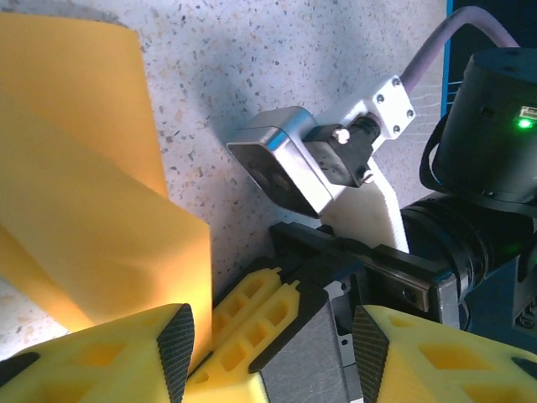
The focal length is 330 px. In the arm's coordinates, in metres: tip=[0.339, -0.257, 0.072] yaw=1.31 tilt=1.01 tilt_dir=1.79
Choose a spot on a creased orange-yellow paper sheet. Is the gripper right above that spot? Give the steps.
Creased orange-yellow paper sheet: pixel (62, 88)
Where the gripper would land: (148, 280)
Offset right in the picture ~ -0.029 m
Offset up in the picture ~ 0.068 m
Picture right, in the arm's axes = (cos(yaw), sin(yaw)) = (cos(1.31), sin(1.31)) = (0.258, 0.966)
Picture up, in the arm's axes = (-sin(yaw), cos(yaw)) = (-0.966, 0.258)
Move = offset right * picture right + offset up * picture up = -0.029 * (0.258, 0.966) + 0.068 * (-0.966, 0.258) = (-0.073, -0.010) m
New position = tip + move = (0.339, -0.257) + (-0.073, -0.010) = (0.266, -0.267) m
Distance to move = sqrt((-0.073)**2 + (-0.010)**2) = 0.074 m
Lined up (within 0.02 m)? 0.074 >= 0.02, so no
